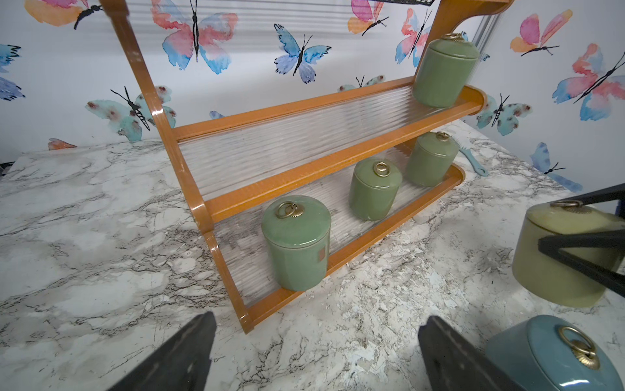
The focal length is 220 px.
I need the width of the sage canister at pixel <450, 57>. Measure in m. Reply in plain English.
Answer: 0.075 m
